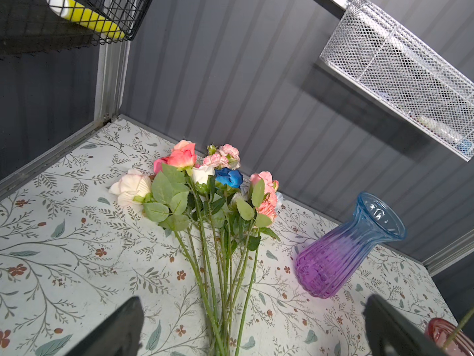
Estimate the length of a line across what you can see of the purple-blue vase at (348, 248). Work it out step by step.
Actual span ≈ 22.7 cm
Edge pixels: (307, 290), (390, 208)
Apparent span = sqrt((390 - 307)^2 + (290 - 208)^2) = 117 px
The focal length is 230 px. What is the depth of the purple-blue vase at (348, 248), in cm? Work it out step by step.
Distance = focal length * actual span / apparent span = 230 * 22.7 / 117 = 44.6 cm
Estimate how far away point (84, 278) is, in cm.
31.8
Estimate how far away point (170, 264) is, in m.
0.388
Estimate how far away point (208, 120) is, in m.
0.636
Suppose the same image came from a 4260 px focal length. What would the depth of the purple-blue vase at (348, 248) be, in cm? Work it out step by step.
Distance = focal length * actual span / apparent span = 4260 * 22.7 / 117 = 826.5 cm
